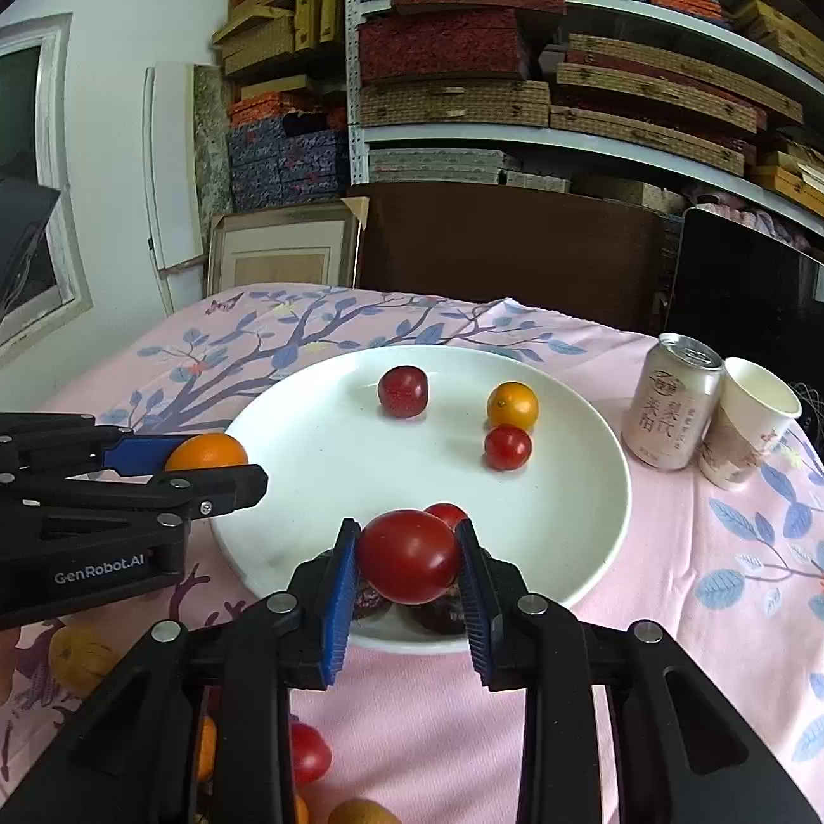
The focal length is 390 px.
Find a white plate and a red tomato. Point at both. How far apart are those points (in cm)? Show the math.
White plate: at (333, 459), depth: about 26.4 cm
Red tomato: at (509, 444), depth: about 23.5 cm
Difference in the image plane: about 11.4 cm
Depth difference = 26.4 - 23.5 = 2.9 cm
Distance = sqrt(difference in the image plane^2 + depth difference^2) = sqrt(11.4^2 + 2.9^2) = 11.8 cm
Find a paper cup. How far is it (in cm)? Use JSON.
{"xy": [738, 427], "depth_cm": 19.8}
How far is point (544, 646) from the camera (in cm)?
6.4
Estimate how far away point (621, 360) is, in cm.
37.1
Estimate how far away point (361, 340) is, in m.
0.415
